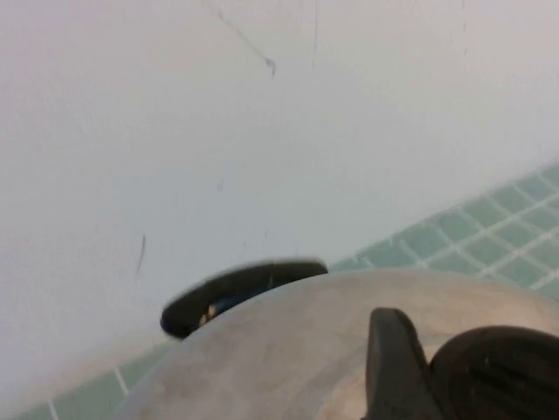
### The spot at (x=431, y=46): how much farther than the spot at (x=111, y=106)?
about 15.6 cm

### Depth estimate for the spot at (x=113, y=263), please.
about 41.7 cm

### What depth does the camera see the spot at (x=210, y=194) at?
about 44.3 cm

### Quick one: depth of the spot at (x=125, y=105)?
about 36.7 cm

